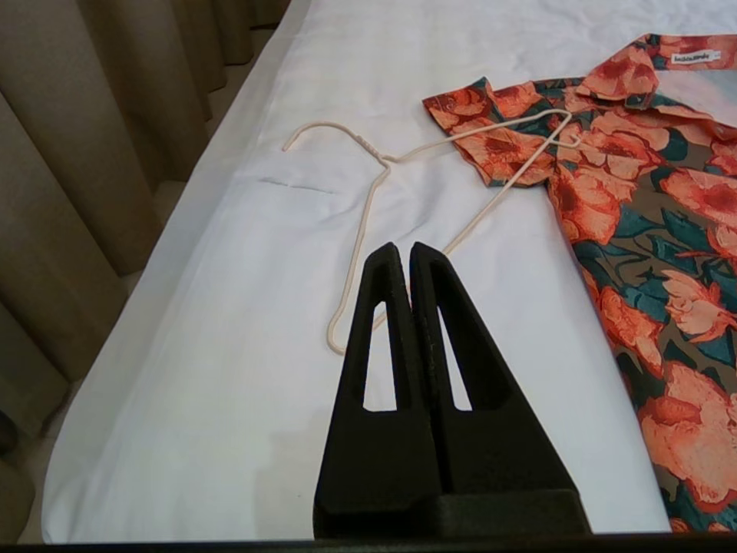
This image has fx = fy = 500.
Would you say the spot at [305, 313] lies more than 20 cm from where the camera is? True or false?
true
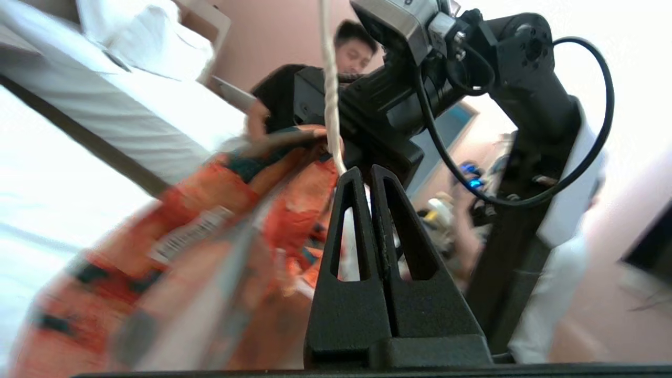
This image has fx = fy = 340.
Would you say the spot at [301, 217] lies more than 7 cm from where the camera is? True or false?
true
